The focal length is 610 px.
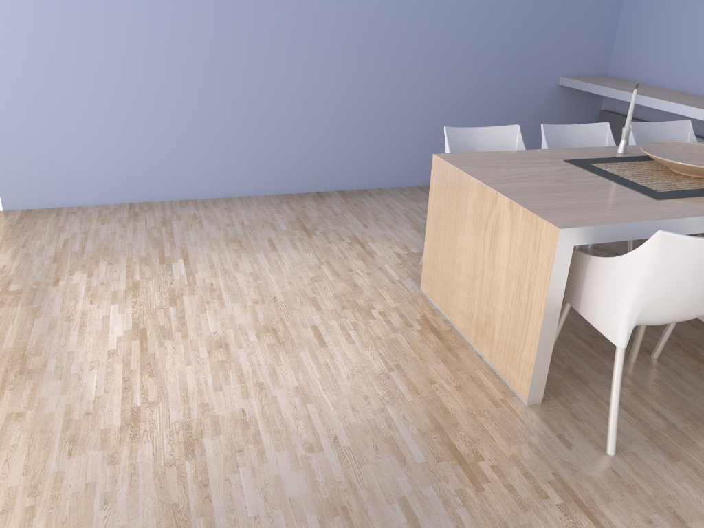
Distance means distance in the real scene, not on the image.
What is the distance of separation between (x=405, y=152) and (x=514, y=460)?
10.1 feet

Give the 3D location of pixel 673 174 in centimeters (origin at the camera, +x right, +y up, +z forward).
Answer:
(142, 39, 269)

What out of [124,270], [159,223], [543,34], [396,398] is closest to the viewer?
[396,398]

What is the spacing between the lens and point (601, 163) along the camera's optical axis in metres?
2.83

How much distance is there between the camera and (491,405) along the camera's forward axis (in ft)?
7.57

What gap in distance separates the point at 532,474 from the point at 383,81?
3185mm

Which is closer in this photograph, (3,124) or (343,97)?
(3,124)

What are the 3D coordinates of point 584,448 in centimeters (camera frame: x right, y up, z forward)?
(80, -64, 210)

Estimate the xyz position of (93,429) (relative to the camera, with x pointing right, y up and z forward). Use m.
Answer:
(-0.89, -0.57, 2.10)

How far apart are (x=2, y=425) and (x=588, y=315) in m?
2.08

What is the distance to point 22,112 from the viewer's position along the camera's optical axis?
380cm

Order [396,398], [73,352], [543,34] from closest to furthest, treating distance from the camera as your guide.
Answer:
[396,398], [73,352], [543,34]

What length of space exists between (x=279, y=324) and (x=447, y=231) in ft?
2.90

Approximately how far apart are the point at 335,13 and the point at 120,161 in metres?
1.76

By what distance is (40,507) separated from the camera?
1782 mm

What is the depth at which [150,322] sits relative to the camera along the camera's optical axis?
2.77m

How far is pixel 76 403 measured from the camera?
2222 mm

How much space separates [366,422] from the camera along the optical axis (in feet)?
7.17

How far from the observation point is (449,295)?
2.85 meters

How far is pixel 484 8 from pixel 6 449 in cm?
405

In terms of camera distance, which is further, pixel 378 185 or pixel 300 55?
pixel 378 185

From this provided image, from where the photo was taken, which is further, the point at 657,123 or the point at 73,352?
the point at 657,123

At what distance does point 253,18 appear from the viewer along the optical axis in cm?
399
